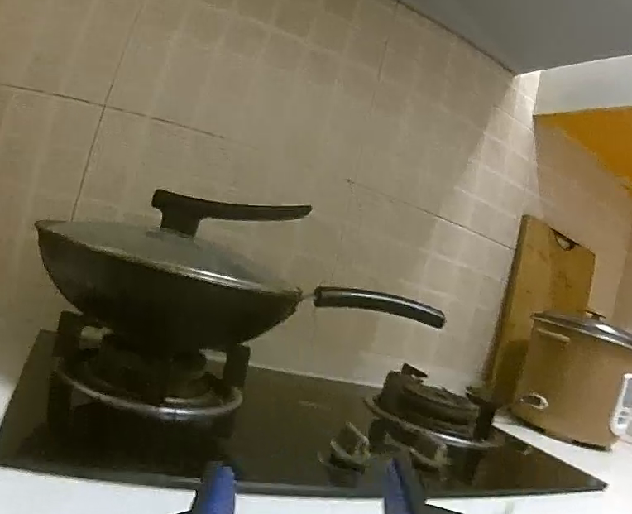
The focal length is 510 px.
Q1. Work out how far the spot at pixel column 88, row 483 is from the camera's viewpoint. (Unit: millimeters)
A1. Its depth is about 290 mm.

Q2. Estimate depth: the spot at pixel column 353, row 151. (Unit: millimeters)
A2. Around 938 mm.

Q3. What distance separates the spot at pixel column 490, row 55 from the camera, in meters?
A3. It's roughly 1.056 m from the lens.

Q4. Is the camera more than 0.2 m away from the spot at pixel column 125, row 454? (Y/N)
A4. Y.

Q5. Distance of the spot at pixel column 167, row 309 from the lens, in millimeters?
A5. 444 mm from the camera.

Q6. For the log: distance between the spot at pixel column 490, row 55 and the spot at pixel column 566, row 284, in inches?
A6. Around 23.2 in.

